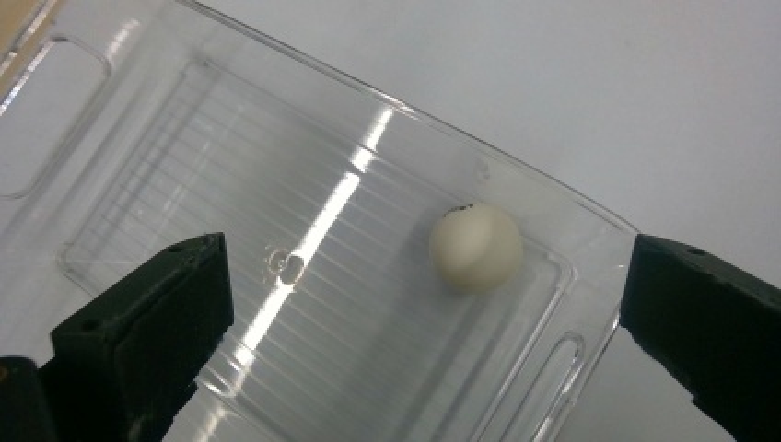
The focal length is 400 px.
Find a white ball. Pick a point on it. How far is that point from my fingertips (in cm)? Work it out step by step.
Where the fingertips would meet: at (426, 244), depth ≈ 11.2 cm
White ball: at (476, 244), depth ≈ 16.3 cm
Ahead = object depth - fingertip depth = 16.3 - 11.2 = 5.1 cm
Right of the fingertips ≈ 2.5 cm
Down from the fingertips ≈ 0.3 cm
Distance = sqrt(ahead^2 + right^2 + down^2) = sqrt(5.1^2 + 2.5^2 + 0.3^2) = 5.7 cm
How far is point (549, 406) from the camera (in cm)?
18.6
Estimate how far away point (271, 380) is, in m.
0.21
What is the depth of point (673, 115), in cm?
19.8
